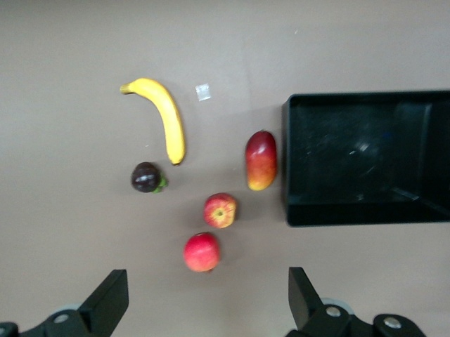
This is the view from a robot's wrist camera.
- Grasp planning: width of the pomegranate located at column 202, row 253, in centimetres? Round it. Tell me briefly.
- The pomegranate located at column 202, row 253: about 8 centimetres.
- How far into the scene is the pomegranate located at column 202, row 253, counting from the camera, in centimetres? Round it. Tell me briefly.
- Estimated at 56 centimetres.
- What's the spatial distance between the pomegranate located at column 202, row 253 and the small pale scrap located at column 204, row 91, in centimetres? Round it. Tell me briefly.
- Roughly 33 centimetres in a straight line.
